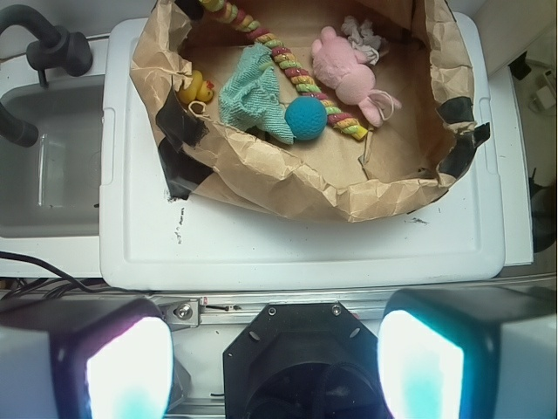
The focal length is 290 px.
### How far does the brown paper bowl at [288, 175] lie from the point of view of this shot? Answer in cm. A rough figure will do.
21 cm, roughly.

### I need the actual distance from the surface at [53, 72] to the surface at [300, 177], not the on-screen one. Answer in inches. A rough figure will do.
15 in

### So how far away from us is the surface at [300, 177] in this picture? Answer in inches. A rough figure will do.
Depth: 8 in.

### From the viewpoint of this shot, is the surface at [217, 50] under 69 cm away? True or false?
true

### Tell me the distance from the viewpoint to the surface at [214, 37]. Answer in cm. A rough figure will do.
Its depth is about 32 cm.

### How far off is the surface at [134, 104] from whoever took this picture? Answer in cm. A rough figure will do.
It's 34 cm away.

